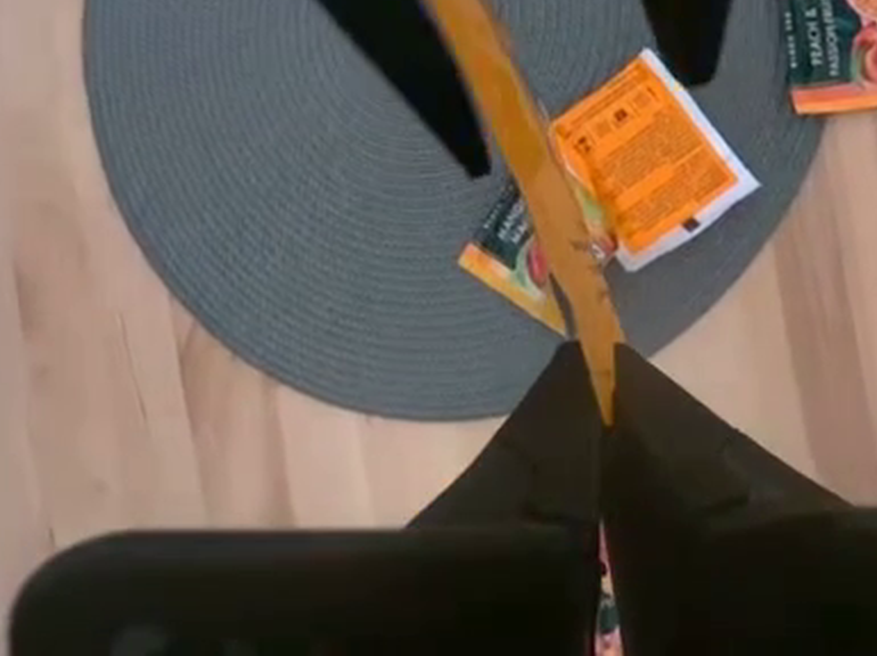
The arm sets a ruler down so it separates the orange tea packet located at x=875, y=5 from the yellow packet located at x=636, y=140. Which side of the ruler is the orange tea packet located at x=875, y=5 on in the image, left or right? right
If the orange tea packet located at x=875, y=5 and the yellow packet located at x=636, y=140 traded places in a tray, with the orange tea packet located at x=875, y=5 moving to where the yellow packet located at x=636, y=140 is, which way in the image would the orange tea packet located at x=875, y=5 move, right or left? left
